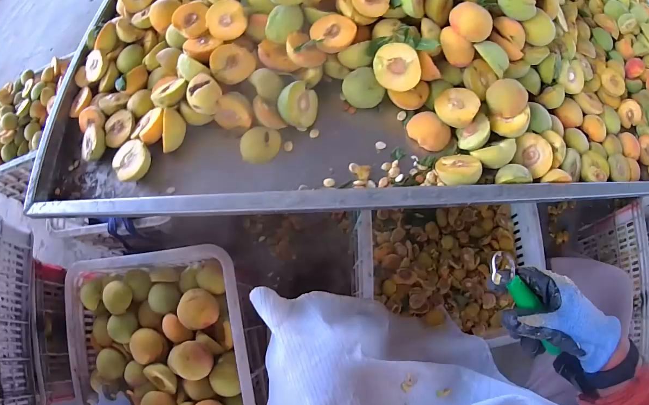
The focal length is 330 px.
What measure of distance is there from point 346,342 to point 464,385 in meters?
0.201

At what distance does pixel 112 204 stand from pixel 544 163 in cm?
60.7

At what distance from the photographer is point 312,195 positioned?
391mm

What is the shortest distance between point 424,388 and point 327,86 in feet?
1.505

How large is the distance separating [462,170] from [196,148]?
0.376m

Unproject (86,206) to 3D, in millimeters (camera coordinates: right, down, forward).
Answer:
(-337, 5, 384)

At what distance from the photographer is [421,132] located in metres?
0.450

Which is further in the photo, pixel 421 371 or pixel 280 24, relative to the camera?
pixel 280 24

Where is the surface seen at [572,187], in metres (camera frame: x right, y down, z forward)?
(0.353, -0.021, 0.376)

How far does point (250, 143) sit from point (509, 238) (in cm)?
53.6

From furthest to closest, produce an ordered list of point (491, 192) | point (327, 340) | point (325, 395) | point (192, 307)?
point (192, 307)
point (491, 192)
point (327, 340)
point (325, 395)

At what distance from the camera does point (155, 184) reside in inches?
17.70

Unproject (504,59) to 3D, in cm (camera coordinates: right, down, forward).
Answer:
(26.5, -20.8, 40.2)

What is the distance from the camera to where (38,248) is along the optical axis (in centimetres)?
82.7

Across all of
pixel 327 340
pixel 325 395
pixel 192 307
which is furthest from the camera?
pixel 192 307

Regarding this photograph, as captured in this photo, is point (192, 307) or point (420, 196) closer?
point (420, 196)

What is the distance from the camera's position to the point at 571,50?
1.504ft

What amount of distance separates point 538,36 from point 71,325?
0.972m

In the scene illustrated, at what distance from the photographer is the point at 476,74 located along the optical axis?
0.433m

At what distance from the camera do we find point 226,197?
387 mm

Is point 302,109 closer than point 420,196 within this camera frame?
No

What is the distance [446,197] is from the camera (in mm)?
384

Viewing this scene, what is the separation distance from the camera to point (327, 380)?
31.1 cm
